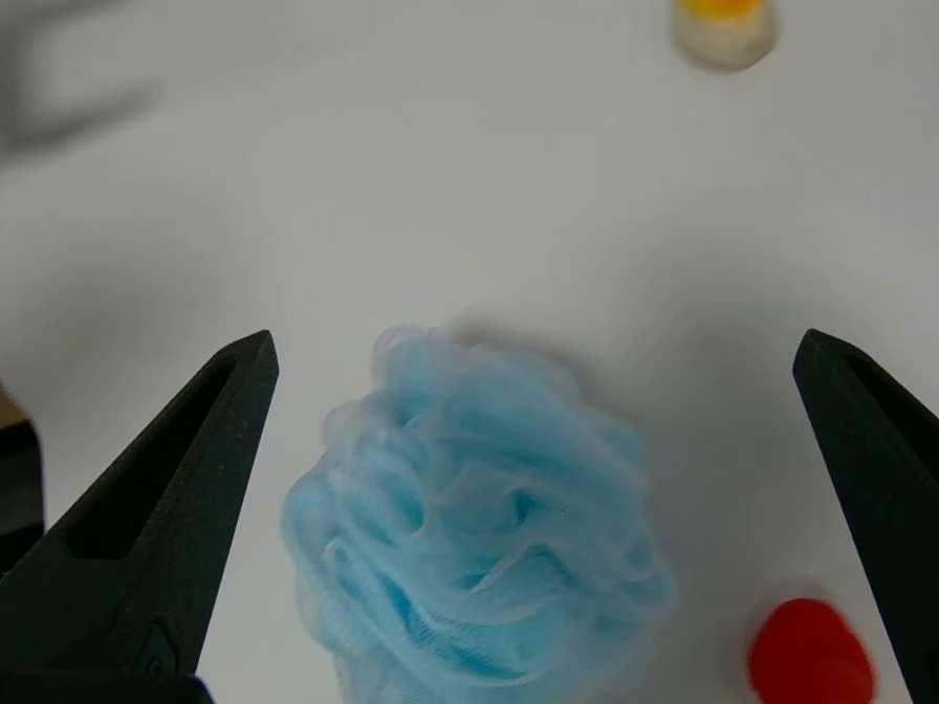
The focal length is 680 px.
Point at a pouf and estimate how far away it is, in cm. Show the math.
Pixel: (471, 545)
Edges: (321, 457), (631, 657)
Apparent size = √((631 - 321)² + (657 - 457)²) = 369 px
Physical size ≈ 12.4 cm
Depth = focal length · physical size / apparent size = 680 · 12.4 / 369 = 22.9 cm
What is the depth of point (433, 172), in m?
0.39
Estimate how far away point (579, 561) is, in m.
0.21
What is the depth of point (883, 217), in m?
0.36
